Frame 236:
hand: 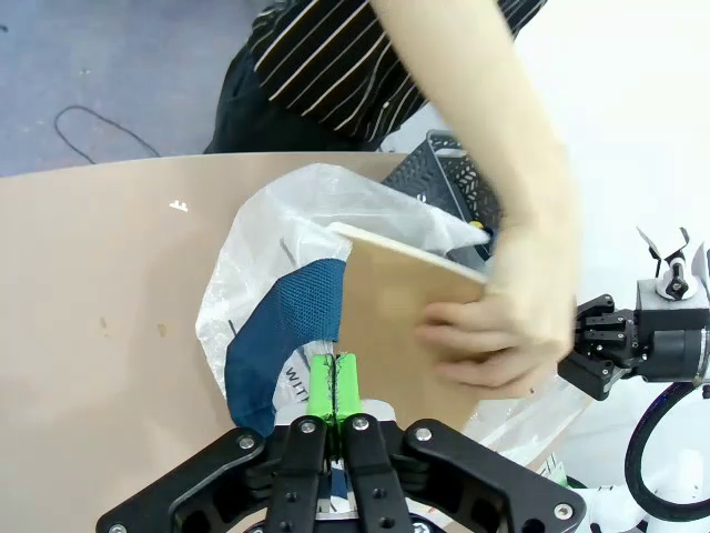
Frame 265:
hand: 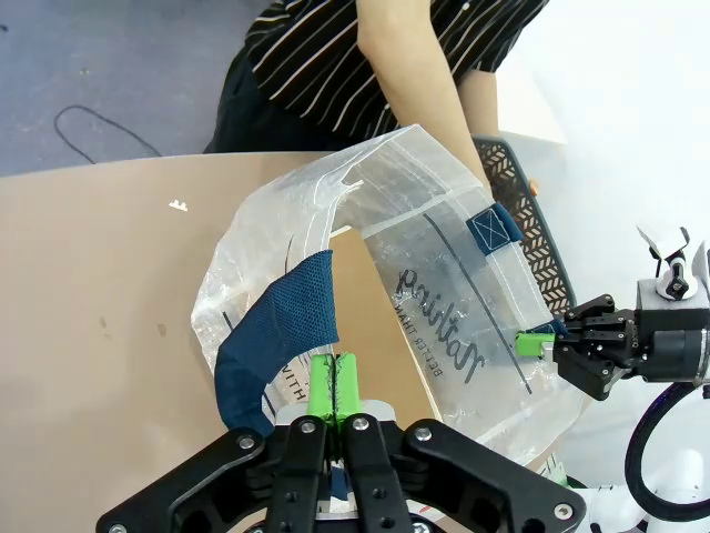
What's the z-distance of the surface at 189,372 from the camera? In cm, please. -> roughly 35.9 centimeters
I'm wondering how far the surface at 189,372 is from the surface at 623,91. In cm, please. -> roughly 145.1 centimeters
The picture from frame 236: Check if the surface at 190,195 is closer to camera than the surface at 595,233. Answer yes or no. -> yes
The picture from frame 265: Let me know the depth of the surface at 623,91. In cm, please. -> roughly 104.1 centimeters
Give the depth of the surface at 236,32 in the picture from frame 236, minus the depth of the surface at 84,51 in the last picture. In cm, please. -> 54.2 centimeters
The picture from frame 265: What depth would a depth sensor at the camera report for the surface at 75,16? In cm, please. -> roughly 123.8 centimeters
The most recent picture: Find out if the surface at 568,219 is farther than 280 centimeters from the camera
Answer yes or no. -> no
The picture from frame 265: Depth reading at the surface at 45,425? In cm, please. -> roughly 25.9 centimeters
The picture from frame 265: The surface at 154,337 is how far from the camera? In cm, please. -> roughly 35.0 centimeters
